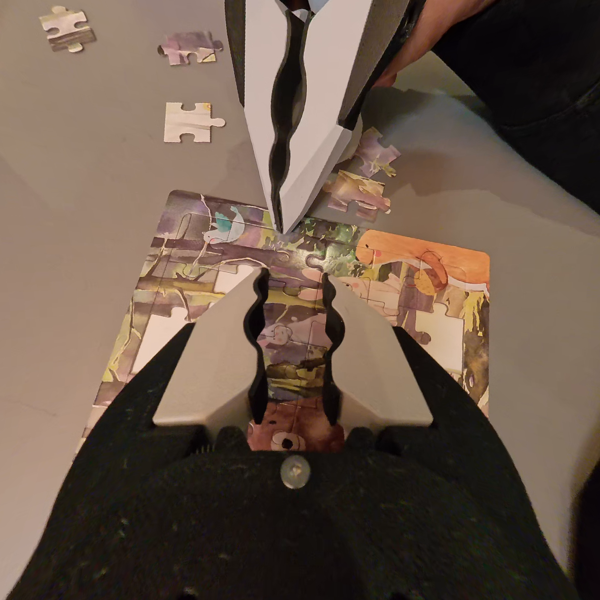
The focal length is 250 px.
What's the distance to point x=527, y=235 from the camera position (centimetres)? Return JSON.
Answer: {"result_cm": 17.6}
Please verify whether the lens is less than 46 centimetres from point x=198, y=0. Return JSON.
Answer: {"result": true}
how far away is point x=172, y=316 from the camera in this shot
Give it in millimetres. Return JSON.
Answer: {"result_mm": 148}
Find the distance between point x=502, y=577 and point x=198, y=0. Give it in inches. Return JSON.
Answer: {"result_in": 13.9}
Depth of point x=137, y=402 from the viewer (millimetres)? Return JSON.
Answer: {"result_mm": 67}
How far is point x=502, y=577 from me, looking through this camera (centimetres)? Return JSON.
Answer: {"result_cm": 3.8}
